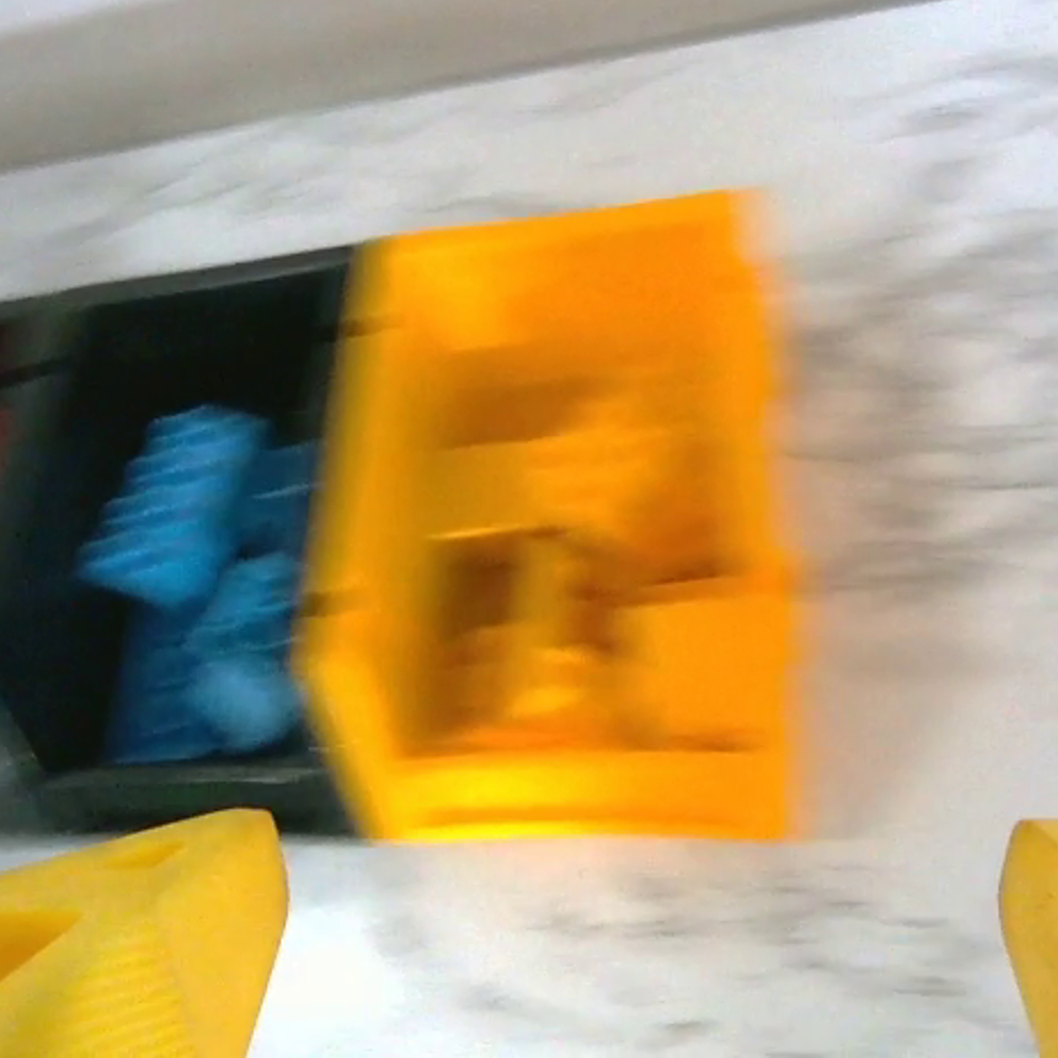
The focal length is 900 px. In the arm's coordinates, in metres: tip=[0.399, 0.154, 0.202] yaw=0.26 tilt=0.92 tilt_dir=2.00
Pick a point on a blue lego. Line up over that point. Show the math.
Blue lego: at (163, 544)
Where the gripper would land: (784, 931)
Offset right in the picture ~ -0.190 m
Offset up in the picture ~ 0.112 m
Picture right, in the arm's axes = (cos(yaw), sin(yaw)) = (cos(0.26), sin(0.26)) = (0.966, 0.257)
Picture up, in the arm's axes = (-sin(yaw), cos(yaw)) = (-0.257, 0.966)
Move = offset right * picture right + offset up * picture up = -0.190 * (0.966, 0.257) + 0.112 * (-0.257, 0.966) = (-0.212, 0.059) m
Goal = tip + move = (0.399, 0.154) + (-0.212, 0.059) = (0.187, 0.213) m
Length of the move = sqrt((-0.212)**2 + 0.059**2) = 0.220 m
Lined up before moving (within 0.02 m)? 0.220 >= 0.02, so no
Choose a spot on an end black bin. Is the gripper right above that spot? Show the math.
End black bin: at (243, 337)
Where the gripper would land: (784, 931)
Offset right in the picture ~ -0.174 m
Offset up in the picture ~ 0.188 m
Picture right, in the arm's axes = (cos(yaw), sin(yaw)) = (cos(0.26), sin(0.26)) = (0.966, 0.257)
Picture up, in the arm's axes = (-sin(yaw), cos(yaw)) = (-0.257, 0.966)
Move = offset right * picture right + offset up * picture up = -0.174 * (0.966, 0.257) + 0.188 * (-0.257, 0.966) = (-0.216, 0.137) m
Goal = tip + move = (0.399, 0.154) + (-0.216, 0.137) = (0.183, 0.291) m
Length of the move = sqrt((-0.216)**2 + 0.137**2) = 0.256 m
Lined up (within 0.02 m)? 0.256 >= 0.02, so no
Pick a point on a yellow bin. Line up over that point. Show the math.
Yellow bin: at (549, 629)
Where the gripper would land: (784, 931)
Offset right in the picture ~ -0.058 m
Offset up in the picture ~ 0.077 m
Picture right, in the arm's axes = (cos(yaw), sin(yaw)) = (cos(0.26), sin(0.26)) = (0.966, 0.257)
Picture up, in the arm's axes = (-sin(yaw), cos(yaw)) = (-0.257, 0.966)
Move = offset right * picture right + offset up * picture up = -0.058 * (0.966, 0.257) + 0.077 * (-0.257, 0.966) = (-0.076, 0.059) m
Goal = tip + move = (0.399, 0.154) + (-0.076, 0.059) = (0.323, 0.213) m
Length of the move = sqrt((-0.076)**2 + 0.059**2) = 0.096 m
Lined up before moving (within 0.02 m)? 0.096 >= 0.02, so no
